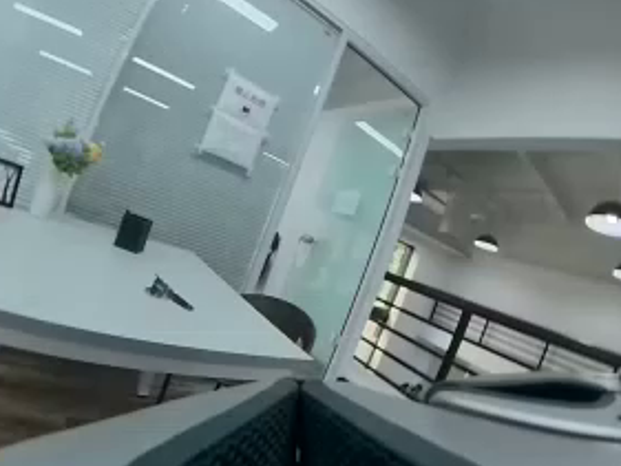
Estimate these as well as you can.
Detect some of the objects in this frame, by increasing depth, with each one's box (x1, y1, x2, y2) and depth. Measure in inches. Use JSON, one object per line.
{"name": "white flower vase", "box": [29, 152, 77, 219], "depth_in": 39.1}
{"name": "black office chair", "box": [157, 294, 316, 402], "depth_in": 60.7}
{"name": "white paper sheet", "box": [199, 108, 263, 174], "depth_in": 68.8}
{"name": "white paper sheet", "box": [214, 68, 281, 135], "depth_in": 69.9}

